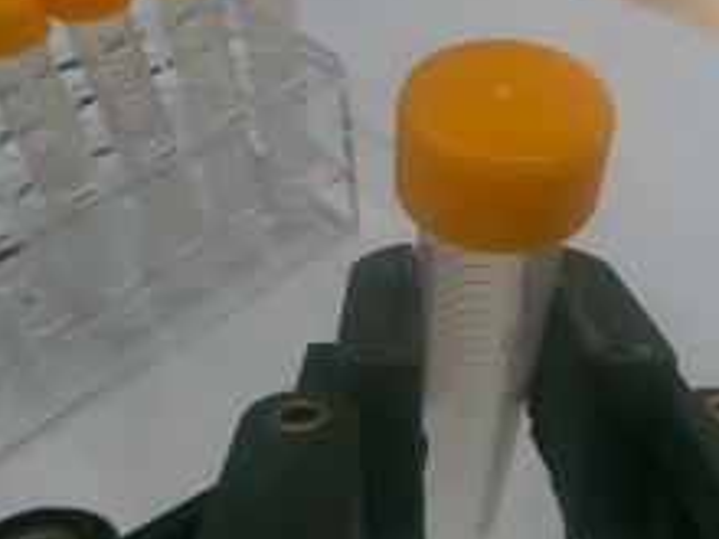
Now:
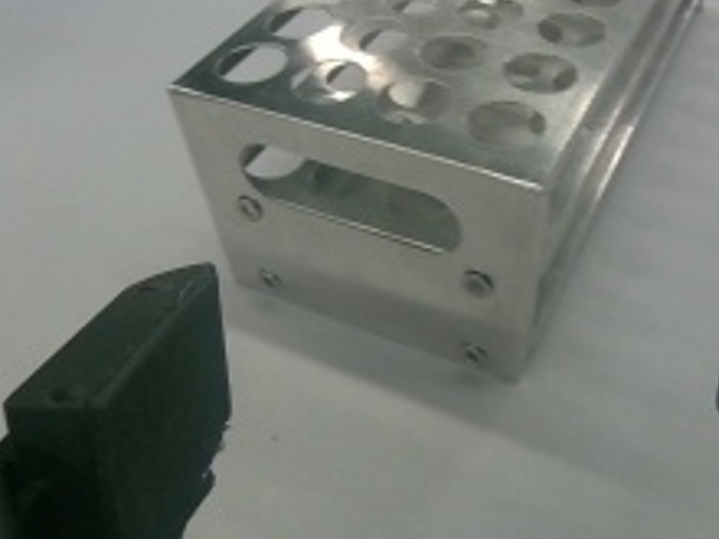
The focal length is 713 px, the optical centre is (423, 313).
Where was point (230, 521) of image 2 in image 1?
out of view
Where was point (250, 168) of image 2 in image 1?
out of view
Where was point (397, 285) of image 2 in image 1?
out of view
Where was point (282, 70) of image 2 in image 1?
out of view
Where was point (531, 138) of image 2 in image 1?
out of view
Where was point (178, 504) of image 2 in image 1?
on the gripper
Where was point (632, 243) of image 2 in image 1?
out of view
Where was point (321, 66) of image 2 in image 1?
out of view
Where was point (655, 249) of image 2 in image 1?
out of view
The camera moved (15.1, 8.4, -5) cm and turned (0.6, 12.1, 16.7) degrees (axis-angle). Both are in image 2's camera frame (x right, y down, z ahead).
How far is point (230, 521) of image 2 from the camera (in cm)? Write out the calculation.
Match in image 1: out of view, so can't triangulate
Estimated depth ≈ 18.3 cm
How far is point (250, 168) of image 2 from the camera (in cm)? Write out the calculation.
Match in image 1: out of view, so can't triangulate
Estimated depth ≈ 20.1 cm
